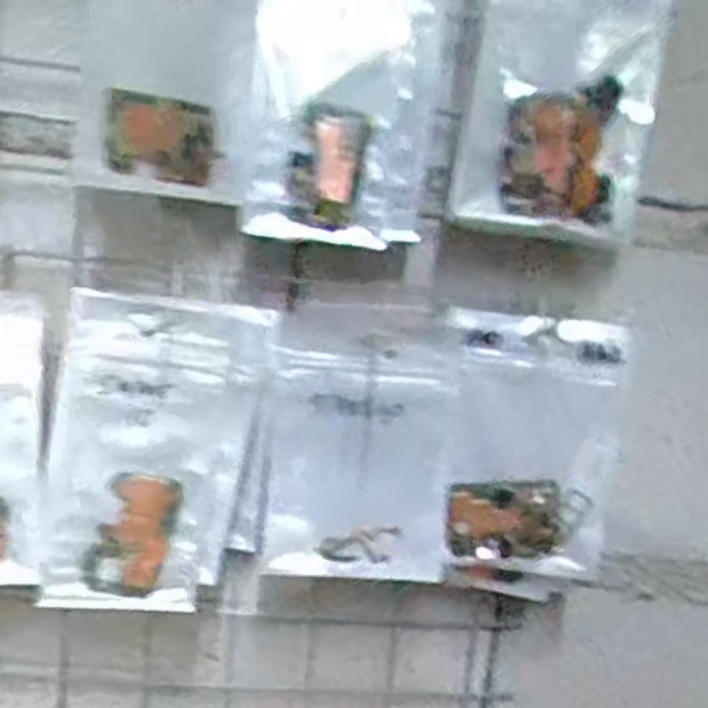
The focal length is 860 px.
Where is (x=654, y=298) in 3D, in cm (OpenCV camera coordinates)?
(19.9, -3.7, 56.6)

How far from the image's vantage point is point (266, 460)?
0.504m

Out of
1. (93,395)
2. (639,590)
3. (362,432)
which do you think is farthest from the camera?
(639,590)

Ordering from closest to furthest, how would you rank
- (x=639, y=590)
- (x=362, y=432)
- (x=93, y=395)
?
(x=93, y=395) → (x=362, y=432) → (x=639, y=590)

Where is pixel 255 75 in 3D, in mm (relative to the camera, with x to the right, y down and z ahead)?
(-53, -151, 467)

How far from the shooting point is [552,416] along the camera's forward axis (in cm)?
49.7

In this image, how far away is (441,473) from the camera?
50.8 centimetres

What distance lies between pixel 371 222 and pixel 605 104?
5.64 inches

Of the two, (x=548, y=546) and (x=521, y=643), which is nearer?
(x=548, y=546)

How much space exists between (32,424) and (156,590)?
11.3 centimetres

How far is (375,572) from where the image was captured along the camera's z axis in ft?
1.678

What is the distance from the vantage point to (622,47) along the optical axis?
1.523 feet

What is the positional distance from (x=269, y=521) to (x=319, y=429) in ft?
0.208

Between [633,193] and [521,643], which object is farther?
[521,643]

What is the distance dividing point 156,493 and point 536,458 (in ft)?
0.710

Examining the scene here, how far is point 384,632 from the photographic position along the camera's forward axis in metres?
0.592

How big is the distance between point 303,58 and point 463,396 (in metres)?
0.207

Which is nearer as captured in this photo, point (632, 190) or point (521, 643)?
point (632, 190)

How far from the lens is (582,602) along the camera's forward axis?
0.595m

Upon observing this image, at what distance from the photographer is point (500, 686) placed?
60.6cm

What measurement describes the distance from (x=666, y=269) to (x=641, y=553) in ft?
0.636

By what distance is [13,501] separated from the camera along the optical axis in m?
0.460

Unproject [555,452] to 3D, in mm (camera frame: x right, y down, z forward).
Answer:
(118, 58, 502)
